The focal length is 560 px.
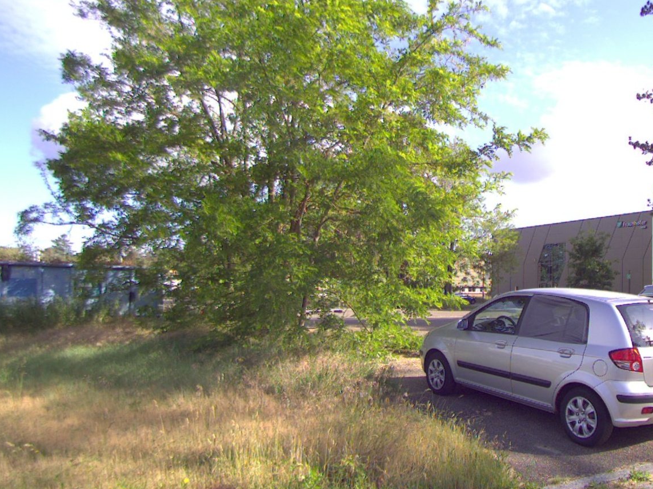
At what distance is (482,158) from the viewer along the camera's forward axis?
9704mm

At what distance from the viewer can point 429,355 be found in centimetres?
745

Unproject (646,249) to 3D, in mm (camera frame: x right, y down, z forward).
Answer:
(34683, 329, 56784)

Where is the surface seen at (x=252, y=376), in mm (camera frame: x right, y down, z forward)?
(-1013, 1792, 8045)

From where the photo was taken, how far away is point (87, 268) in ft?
45.1

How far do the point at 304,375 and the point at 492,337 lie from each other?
9.21 ft

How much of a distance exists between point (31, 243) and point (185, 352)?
11364mm

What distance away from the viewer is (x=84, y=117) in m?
8.47

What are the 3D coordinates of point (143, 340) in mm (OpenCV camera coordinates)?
(-3050, 1586, 10082)

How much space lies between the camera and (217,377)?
7.83 metres

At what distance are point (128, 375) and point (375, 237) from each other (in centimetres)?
386

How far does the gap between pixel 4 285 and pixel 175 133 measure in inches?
348

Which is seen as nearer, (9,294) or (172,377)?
(172,377)

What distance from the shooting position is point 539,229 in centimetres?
7169

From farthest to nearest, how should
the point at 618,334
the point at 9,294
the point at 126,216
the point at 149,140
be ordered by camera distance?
the point at 9,294
the point at 126,216
the point at 149,140
the point at 618,334

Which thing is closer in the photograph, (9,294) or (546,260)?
(9,294)

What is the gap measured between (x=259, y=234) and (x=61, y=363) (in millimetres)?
3513

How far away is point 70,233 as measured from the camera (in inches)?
486

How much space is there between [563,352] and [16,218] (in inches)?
422

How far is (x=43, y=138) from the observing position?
12.9 m

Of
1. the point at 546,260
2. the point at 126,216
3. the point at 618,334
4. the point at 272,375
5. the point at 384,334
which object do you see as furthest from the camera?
the point at 546,260

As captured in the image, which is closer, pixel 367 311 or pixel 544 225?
pixel 367 311

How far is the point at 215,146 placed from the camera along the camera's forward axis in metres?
10.3
